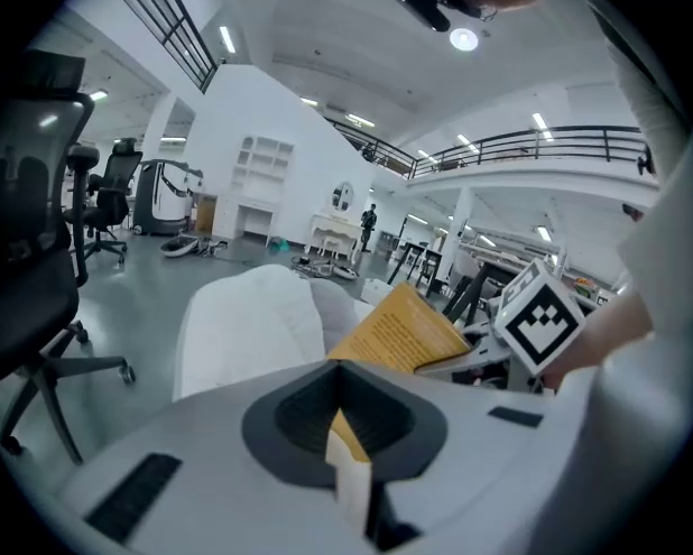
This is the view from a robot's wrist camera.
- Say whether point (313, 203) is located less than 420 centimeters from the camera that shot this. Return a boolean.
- true
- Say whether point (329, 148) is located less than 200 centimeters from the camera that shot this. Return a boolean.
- false
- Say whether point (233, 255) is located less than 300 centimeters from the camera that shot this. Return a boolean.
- true
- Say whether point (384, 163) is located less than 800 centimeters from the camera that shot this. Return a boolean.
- true
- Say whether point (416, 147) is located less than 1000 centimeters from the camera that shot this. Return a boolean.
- true
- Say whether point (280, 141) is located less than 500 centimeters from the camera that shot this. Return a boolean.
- true
